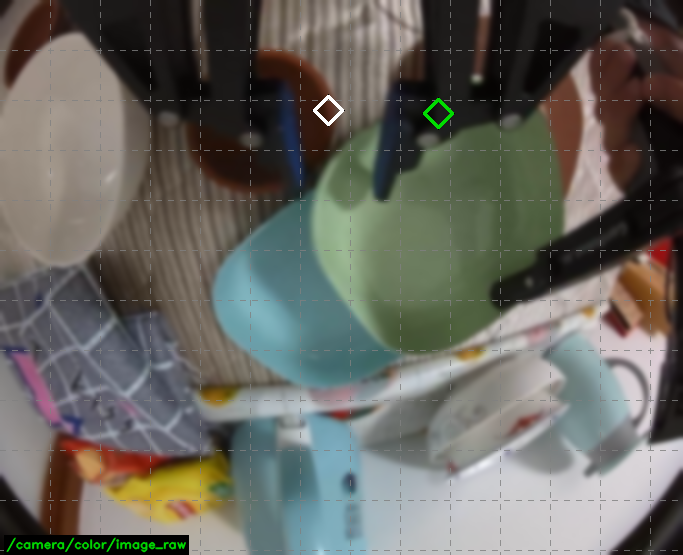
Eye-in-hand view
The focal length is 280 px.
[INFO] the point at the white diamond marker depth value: 10.9 cm
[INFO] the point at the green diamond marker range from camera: 6.1 cm
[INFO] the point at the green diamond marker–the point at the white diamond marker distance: 6.5 cm
